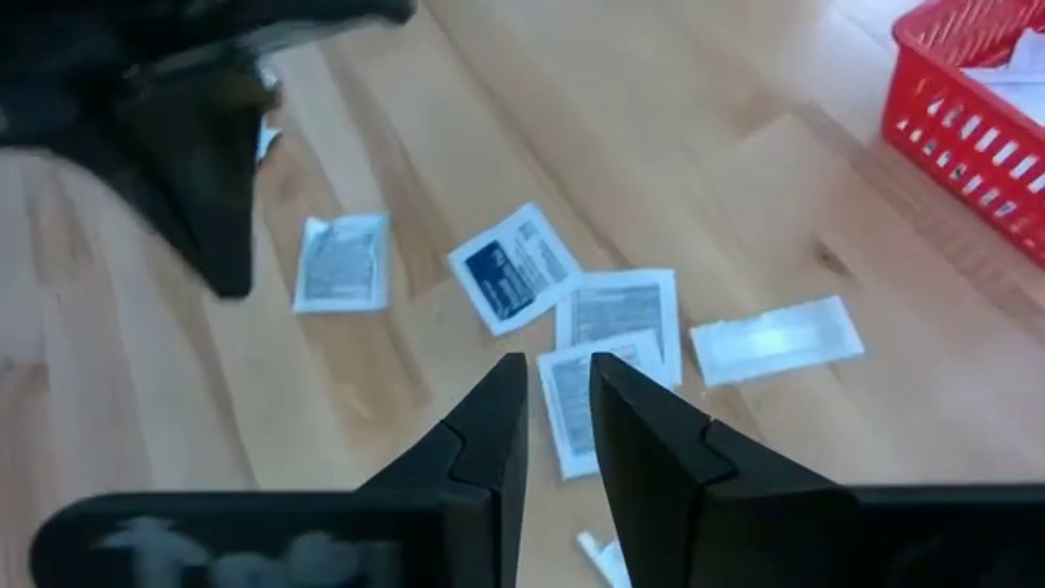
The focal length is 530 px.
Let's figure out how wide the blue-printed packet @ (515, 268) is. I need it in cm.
4.9cm
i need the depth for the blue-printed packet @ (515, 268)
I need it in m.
0.243m
